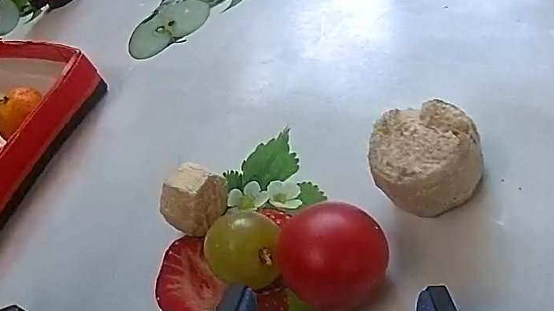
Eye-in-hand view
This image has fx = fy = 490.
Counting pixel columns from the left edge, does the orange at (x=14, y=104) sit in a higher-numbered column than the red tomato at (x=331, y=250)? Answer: no
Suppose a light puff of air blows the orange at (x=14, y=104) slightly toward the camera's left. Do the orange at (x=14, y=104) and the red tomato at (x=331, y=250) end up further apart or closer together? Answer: further apart
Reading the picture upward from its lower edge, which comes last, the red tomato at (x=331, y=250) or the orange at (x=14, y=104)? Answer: the orange
